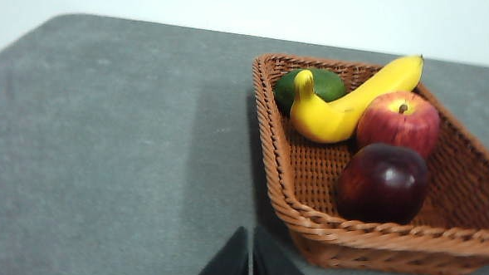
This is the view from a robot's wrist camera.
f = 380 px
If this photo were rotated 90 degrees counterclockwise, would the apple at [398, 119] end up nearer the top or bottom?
top
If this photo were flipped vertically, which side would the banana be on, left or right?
right
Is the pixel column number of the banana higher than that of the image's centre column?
yes
